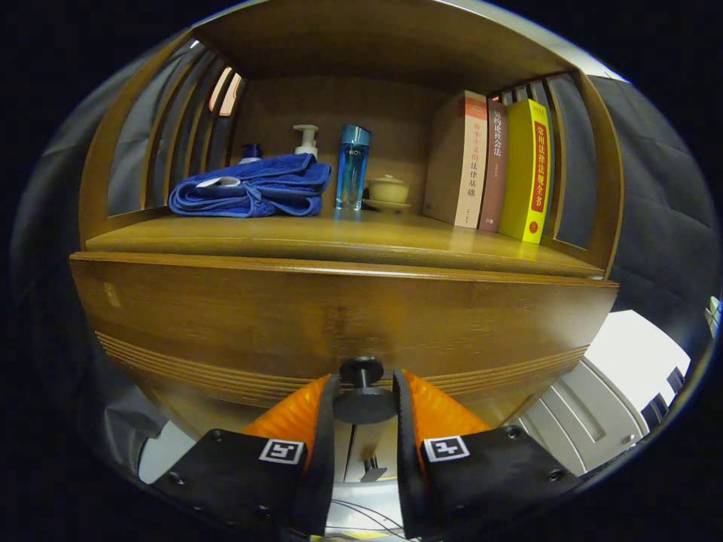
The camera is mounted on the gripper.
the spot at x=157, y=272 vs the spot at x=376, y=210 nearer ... spot at x=157, y=272
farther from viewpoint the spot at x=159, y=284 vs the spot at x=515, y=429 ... spot at x=159, y=284
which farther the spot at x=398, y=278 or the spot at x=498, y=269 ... spot at x=498, y=269
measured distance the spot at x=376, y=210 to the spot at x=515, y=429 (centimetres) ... 42.8
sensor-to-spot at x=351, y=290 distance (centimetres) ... 13.0
